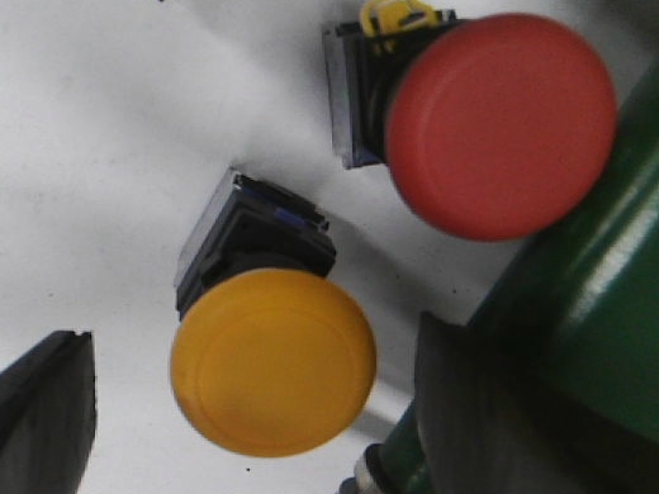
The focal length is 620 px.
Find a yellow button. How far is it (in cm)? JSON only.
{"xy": [274, 348], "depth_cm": 11.1}
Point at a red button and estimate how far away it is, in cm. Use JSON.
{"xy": [502, 114], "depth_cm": 10.1}
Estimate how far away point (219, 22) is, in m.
0.17
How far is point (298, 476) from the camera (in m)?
0.22
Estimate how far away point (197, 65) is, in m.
0.17
